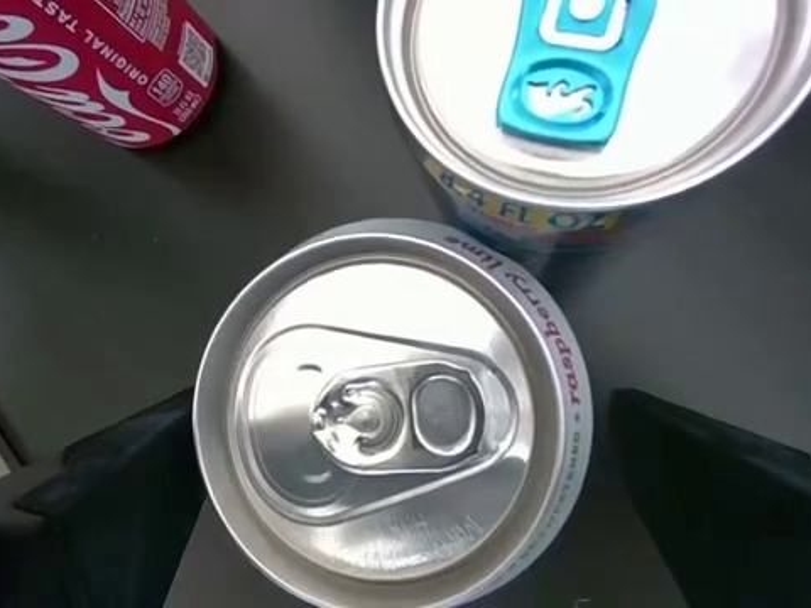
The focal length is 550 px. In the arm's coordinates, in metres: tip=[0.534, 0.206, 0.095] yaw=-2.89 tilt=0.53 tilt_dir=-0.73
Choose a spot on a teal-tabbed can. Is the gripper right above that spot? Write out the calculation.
Teal-tabbed can: at (604, 93)
Spot straight below the gripper: (415, 400)
Error right in the picture ≈ 0.033 m
Error up in the picture ≈ 0.042 m
Picture right, in the arm's axes = (cos(yaw), sin(yaw)) = (cos(-2.89), sin(-2.89)) = (-0.969, -0.249)
Picture up, in the arm's axes = (-sin(yaw), cos(yaw)) = (0.249, -0.969)
Move = error right × picture right + error up × picture up = 0.033 × (-0.969, -0.249) + 0.042 × (0.249, -0.969) = (-0.022, -0.049) m
Goal = tip + move = (0.534, 0.206) + (-0.022, -0.049) = (0.512, 0.157) m
Distance to move = √((-0.022)² + (-0.049)²) = 0.054 m
Lined up (within 0.02 m)? 0.054 ≥ 0.02, so no
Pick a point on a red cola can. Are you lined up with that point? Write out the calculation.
Red cola can: at (58, 59)
Spot straight below the gripper: (415, 400)
Error right in the picture ≈ -0.115 m
Error up in the picture ≈ 0.099 m
Picture right, in the arm's axes = (cos(yaw), sin(yaw)) = (cos(-2.89), sin(-2.89)) = (-0.969, -0.249)
Picture up, in the arm's axes = (-sin(yaw), cos(yaw)) = (0.249, -0.969)
Move = error right × picture right + error up × picture up = -0.115 × (-0.969, -0.249) + 0.099 × (0.249, -0.969) = (0.136, -0.067) m
Goal = tip + move = (0.534, 0.206) + (0.136, -0.067) = (0.670, 0.139) m
Distance to move = √(0.136² + (-0.067)²) = 0.152 m
Lined up (within 0.02 m)? 0.152 ≥ 0.02, so no
